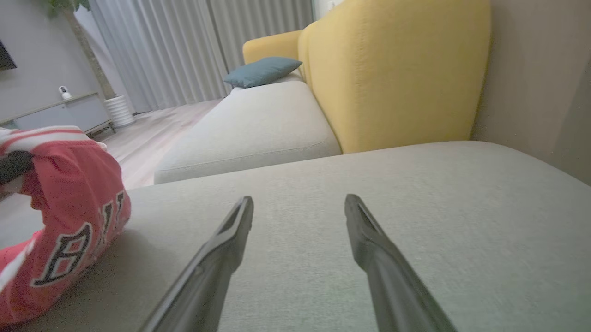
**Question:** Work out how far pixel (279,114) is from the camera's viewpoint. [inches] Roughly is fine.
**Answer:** 32 inches.

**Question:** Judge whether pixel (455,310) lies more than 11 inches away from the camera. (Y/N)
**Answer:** N.

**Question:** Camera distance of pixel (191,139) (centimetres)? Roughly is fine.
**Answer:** 75 centimetres.

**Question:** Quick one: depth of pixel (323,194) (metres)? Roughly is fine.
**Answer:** 0.33 metres.

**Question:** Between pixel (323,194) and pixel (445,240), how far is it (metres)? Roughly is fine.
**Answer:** 0.16 metres.

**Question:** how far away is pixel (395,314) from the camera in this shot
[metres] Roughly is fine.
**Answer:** 0.06 metres.

